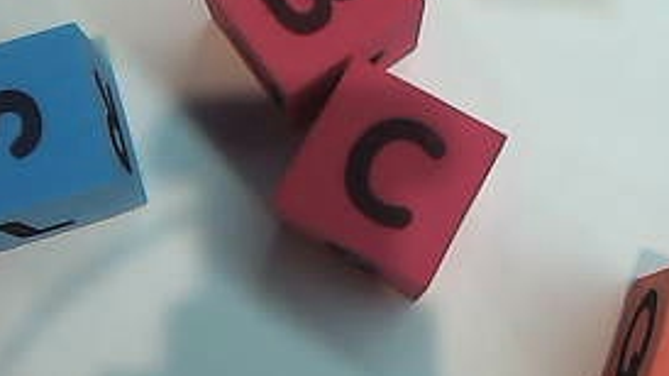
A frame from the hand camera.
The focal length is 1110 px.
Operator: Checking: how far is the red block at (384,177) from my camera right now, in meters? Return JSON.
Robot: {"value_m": 0.314}
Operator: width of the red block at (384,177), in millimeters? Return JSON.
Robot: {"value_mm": 50}
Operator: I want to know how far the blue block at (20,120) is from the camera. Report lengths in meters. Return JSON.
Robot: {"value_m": 0.315}
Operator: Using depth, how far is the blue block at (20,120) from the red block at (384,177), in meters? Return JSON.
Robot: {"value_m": 0.104}
